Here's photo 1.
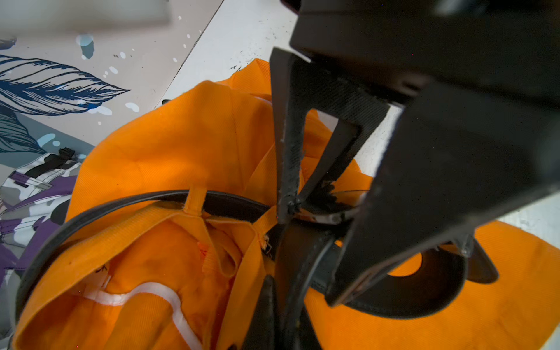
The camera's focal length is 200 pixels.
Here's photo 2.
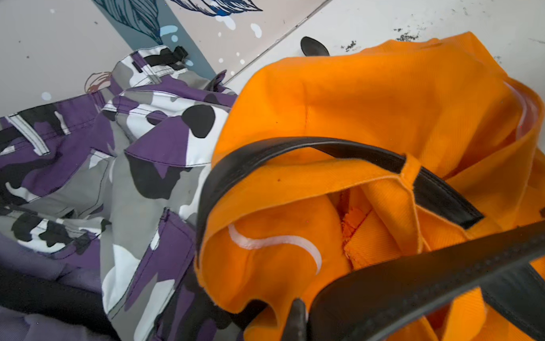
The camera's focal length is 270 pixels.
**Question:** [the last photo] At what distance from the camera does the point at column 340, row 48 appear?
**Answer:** 17.3 inches

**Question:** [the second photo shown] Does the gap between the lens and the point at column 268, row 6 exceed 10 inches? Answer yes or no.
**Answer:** Yes

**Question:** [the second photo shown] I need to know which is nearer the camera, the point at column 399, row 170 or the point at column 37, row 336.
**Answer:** The point at column 399, row 170

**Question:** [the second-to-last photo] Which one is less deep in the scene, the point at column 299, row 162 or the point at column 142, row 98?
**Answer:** The point at column 299, row 162

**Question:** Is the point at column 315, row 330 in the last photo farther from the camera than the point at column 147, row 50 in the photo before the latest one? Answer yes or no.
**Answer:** No

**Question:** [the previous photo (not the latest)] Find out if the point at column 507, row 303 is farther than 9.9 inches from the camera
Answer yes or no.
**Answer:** No

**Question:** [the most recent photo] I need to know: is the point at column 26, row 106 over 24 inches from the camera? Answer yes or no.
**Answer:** No

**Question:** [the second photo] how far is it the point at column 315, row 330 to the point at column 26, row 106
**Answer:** 19.8 inches

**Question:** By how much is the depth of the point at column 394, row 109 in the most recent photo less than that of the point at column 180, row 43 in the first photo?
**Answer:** 14.0 inches

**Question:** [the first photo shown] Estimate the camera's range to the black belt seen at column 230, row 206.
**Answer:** 5.9 inches

